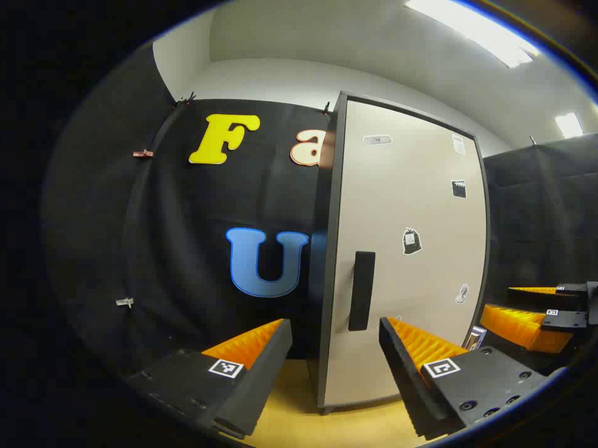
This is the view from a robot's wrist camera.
Is the surface at column 291, row 146 nearer than 40 cm to the camera or not?
A) Yes B) No
Answer:
B) No
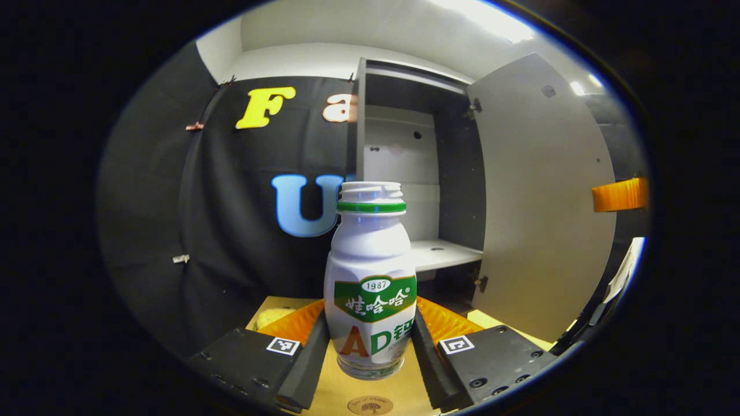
Is the yogurt drink bottle at pixel column 370, row 277 nearer than 5.2 cm to the camera or not?
A) Yes B) No
Answer:
B) No
